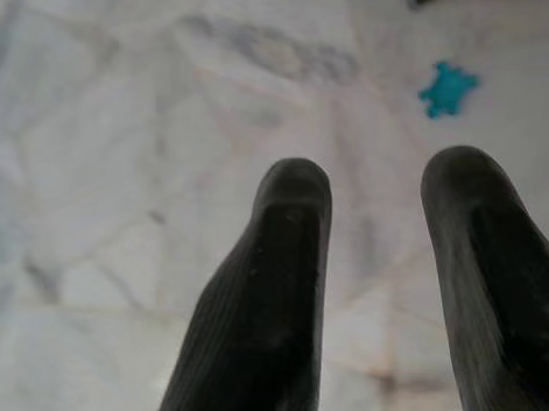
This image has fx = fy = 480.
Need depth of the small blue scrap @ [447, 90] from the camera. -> About 77.1 centimetres
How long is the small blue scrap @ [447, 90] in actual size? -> About 10.0 centimetres
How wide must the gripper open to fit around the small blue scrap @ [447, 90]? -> About 6.4 centimetres
